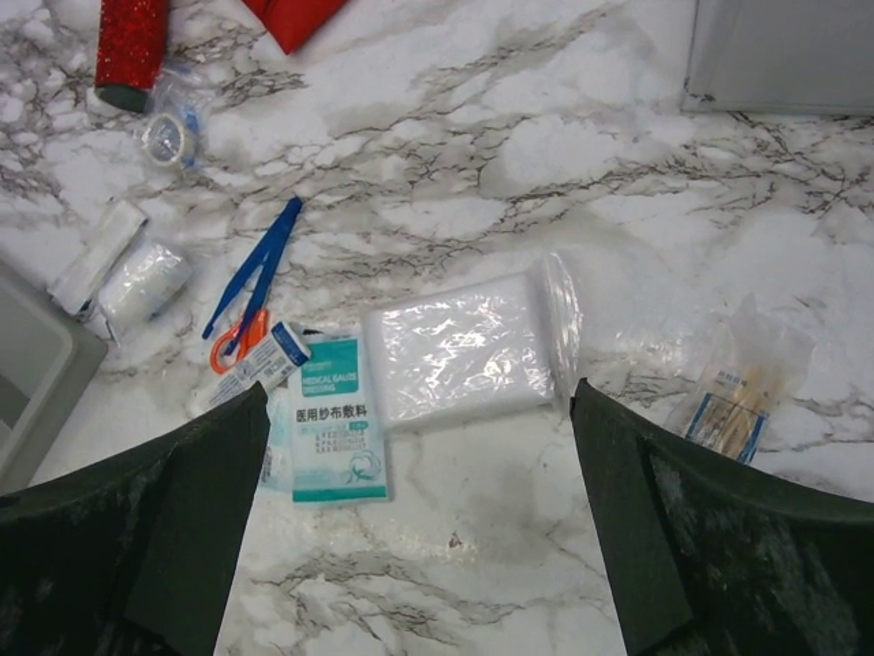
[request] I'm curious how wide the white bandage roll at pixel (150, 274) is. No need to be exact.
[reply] 0.04 metres.
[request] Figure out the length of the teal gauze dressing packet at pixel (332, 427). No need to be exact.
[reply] 0.10 metres.
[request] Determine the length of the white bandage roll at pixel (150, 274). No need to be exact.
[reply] 0.06 metres.
